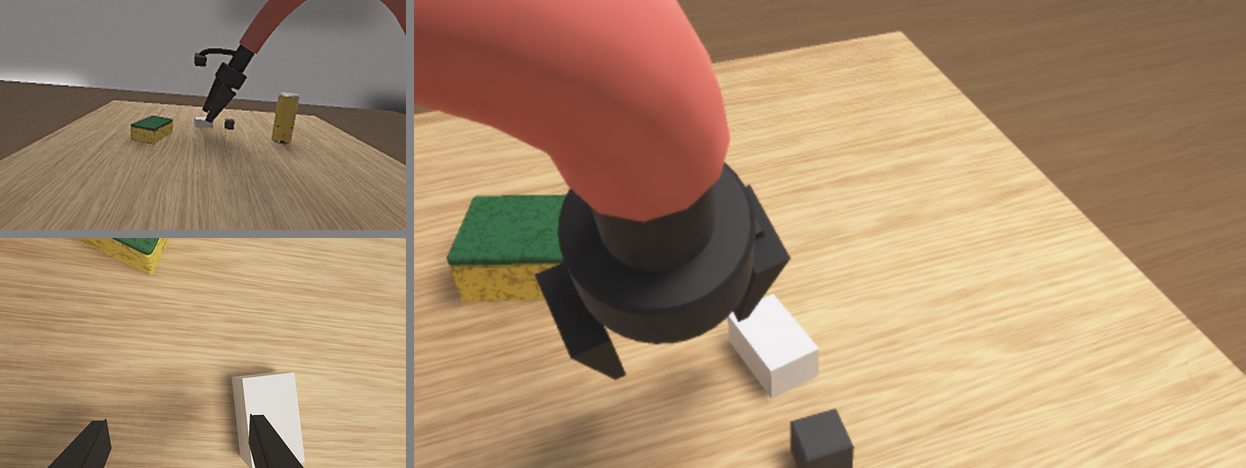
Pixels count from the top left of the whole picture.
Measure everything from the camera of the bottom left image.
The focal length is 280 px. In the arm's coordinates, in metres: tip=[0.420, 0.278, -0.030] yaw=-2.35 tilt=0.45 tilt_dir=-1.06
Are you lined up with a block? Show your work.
Block: pixel (270, 403)
Going straight down, the gripper lands at: (174, 414)
Offset right in the picture ≈ 0.056 m
Offset up in the picture ≈ 0.007 m
Picture right, in the arm's axes = (cos(yaw), sin(yaw)) = (cos(-2.35), sin(-2.35)) = (-0.703, -0.711)
Picture up, in the arm's axes = (-sin(yaw), cos(yaw)) = (0.711, -0.703)
Move = offset right × picture right + offset up × picture up = 0.056 × (-0.703, -0.711) + 0.007 × (0.711, -0.703) = (-0.034, -0.045) m
Goal = tip + move = (0.420, 0.278) + (-0.034, -0.045) = (0.386, 0.233) m
Length of the move = √((-0.034)² + (-0.045)²) = 0.056 m
Lined up (within 0.02 m)? 0.056 ≥ 0.02, so no
